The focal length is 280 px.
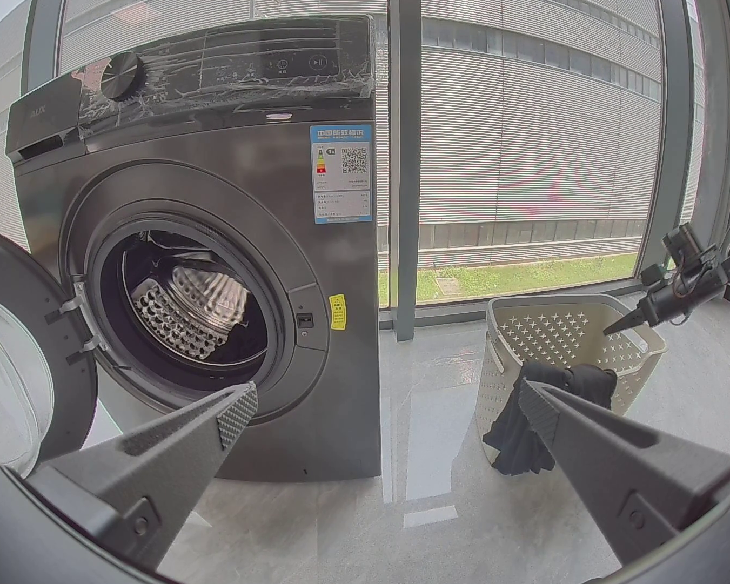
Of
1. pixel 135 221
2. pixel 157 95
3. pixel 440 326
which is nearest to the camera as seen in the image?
pixel 157 95

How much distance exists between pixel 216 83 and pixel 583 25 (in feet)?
4.58

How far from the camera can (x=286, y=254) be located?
33.6 cm

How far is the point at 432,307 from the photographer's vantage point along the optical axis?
1.17 metres

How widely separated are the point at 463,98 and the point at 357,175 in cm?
79.4

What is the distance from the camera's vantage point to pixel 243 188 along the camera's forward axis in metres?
0.29

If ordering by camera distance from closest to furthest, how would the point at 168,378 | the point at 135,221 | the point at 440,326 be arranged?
the point at 135,221, the point at 168,378, the point at 440,326

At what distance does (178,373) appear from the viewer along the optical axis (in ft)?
1.51

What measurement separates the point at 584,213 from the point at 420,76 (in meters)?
0.98

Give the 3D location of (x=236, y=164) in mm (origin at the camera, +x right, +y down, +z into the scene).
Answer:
(-144, -136, 275)

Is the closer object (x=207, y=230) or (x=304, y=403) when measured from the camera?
(x=207, y=230)

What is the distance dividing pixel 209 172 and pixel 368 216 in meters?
0.19

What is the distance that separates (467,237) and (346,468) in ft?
2.88

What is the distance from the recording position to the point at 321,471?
1.861ft

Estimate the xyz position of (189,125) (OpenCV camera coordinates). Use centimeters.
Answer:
(-19.7, -17.4, 24.5)

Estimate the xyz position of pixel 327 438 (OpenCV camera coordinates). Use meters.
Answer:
(-0.071, 0.278, 0.507)

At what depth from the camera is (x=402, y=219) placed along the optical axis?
0.84 meters

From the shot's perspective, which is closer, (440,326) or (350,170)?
(350,170)

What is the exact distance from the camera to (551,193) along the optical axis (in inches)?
38.48

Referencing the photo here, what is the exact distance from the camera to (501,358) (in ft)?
1.70

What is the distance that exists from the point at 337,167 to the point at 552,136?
106.6 centimetres

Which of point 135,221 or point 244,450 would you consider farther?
point 244,450

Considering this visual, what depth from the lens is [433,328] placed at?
1.13 m
